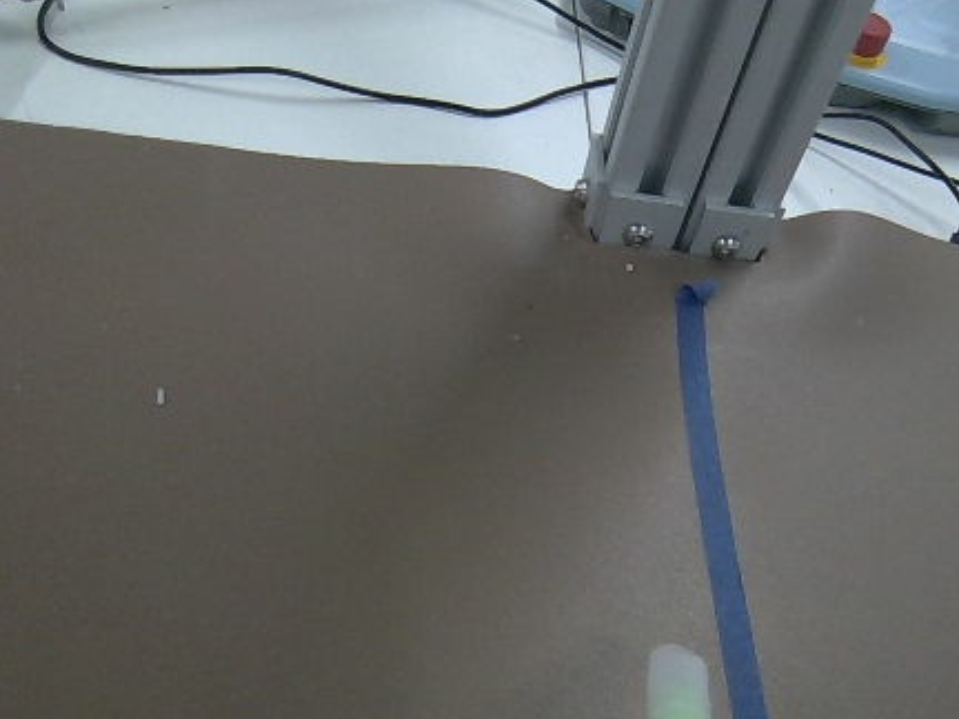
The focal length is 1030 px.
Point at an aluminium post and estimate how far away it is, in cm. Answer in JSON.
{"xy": [689, 109], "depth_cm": 32.3}
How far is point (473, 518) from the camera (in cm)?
29.2
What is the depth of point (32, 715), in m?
0.234
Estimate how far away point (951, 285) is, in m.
0.405
